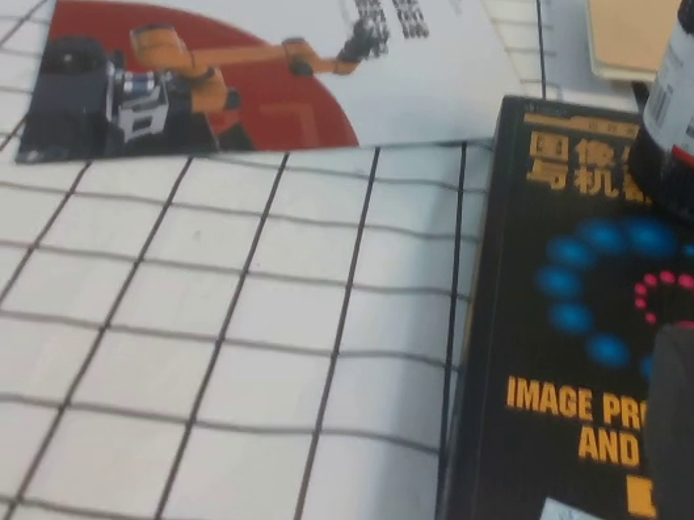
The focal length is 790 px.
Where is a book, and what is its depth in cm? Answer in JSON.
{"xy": [185, 62], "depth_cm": 48.8}
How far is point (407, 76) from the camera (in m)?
0.50
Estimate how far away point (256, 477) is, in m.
0.28
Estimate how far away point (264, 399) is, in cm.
30.9
